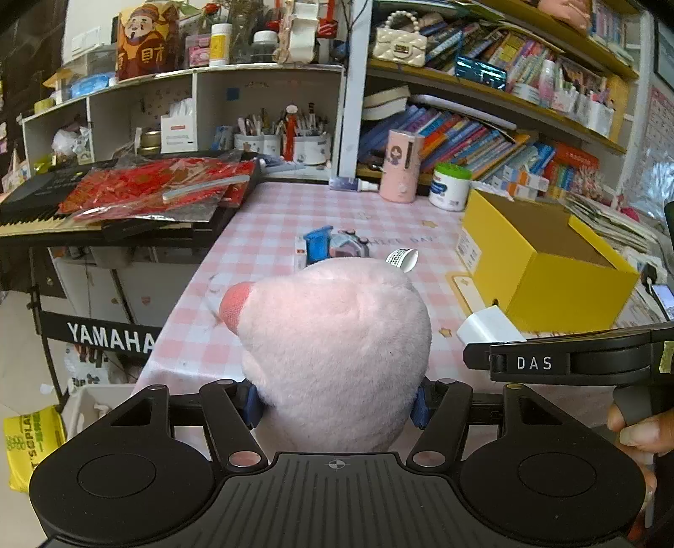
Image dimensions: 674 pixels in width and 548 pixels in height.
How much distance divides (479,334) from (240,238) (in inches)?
16.35

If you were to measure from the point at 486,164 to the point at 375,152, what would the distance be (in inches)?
13.69

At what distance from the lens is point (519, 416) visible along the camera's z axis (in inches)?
2.79

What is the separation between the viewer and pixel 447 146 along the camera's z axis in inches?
31.27

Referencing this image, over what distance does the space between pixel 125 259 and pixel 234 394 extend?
1.12m

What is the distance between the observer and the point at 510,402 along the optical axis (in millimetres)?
80

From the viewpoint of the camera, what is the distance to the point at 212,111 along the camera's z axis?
0.79 metres

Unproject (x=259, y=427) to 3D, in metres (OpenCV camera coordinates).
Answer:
(-0.031, 0.053, 0.111)

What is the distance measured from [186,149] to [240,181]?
37.7cm

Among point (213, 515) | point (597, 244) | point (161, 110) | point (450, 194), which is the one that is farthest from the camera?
point (161, 110)

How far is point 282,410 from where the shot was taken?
10.5 cm

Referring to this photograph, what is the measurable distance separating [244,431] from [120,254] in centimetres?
115.2

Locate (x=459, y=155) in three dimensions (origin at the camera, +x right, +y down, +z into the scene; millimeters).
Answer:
(350, -393, 809)

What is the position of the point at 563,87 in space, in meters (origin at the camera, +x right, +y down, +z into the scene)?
(0.662, -0.601, 0.600)

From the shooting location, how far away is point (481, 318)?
0.22 m

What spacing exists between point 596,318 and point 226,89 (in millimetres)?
1161

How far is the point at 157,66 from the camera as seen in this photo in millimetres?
601

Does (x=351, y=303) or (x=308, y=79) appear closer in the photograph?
(x=351, y=303)

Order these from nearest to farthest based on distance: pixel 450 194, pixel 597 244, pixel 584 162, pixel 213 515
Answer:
1. pixel 213 515
2. pixel 597 244
3. pixel 450 194
4. pixel 584 162

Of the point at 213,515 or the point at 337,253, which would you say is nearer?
the point at 213,515

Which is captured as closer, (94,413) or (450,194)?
(450,194)

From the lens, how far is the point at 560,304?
34.9cm

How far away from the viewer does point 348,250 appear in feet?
1.42
